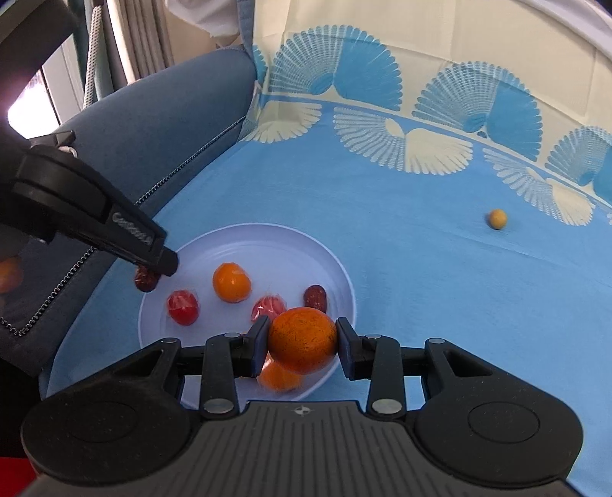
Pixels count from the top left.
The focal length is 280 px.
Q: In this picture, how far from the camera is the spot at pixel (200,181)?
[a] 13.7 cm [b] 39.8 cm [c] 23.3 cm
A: b
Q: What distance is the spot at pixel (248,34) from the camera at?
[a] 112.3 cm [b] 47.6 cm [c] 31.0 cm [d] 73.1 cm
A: b
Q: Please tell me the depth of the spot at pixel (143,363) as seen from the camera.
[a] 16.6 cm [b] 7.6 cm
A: b
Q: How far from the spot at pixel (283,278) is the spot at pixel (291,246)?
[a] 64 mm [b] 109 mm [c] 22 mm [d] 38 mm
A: d
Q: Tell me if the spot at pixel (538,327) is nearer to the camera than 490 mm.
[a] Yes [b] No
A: a
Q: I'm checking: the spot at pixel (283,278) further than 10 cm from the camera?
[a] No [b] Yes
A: b
